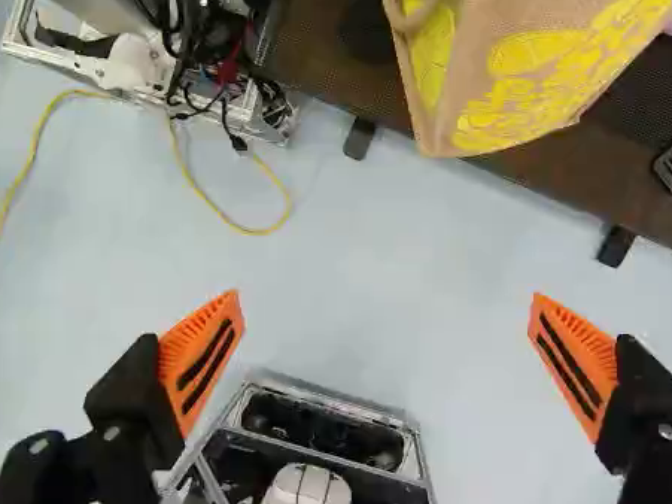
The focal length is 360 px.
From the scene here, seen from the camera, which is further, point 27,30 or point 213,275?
point 213,275

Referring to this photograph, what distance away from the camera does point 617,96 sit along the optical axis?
0.41 m

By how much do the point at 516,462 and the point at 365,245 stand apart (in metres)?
0.85

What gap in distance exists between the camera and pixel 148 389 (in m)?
0.12

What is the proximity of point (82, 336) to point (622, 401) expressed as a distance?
139.6 cm

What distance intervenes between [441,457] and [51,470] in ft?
4.10

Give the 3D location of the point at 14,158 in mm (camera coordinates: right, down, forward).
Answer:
(-957, -283, 1173)

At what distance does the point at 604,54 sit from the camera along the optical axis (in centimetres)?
21.2

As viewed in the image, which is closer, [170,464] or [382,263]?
[170,464]

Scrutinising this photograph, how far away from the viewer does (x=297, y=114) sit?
1.06 meters

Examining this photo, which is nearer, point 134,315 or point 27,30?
point 27,30

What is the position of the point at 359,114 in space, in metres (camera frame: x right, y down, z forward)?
(0.031, -0.179, 0.451)

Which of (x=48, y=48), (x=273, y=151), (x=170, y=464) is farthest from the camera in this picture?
(x=273, y=151)

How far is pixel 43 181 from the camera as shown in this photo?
117.0 centimetres

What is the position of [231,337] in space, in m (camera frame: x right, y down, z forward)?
(-0.047, 0.039, 0.176)

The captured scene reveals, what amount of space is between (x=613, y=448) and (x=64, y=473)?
16.8cm

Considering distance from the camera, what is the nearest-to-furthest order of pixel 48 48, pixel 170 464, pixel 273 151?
1. pixel 170 464
2. pixel 48 48
3. pixel 273 151

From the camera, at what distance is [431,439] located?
44.59 inches

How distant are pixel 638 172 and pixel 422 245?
2.226ft

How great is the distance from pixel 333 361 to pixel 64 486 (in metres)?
1.06

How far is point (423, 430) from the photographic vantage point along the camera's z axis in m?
1.13

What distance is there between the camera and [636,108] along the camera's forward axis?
407 mm

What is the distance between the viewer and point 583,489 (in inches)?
43.37
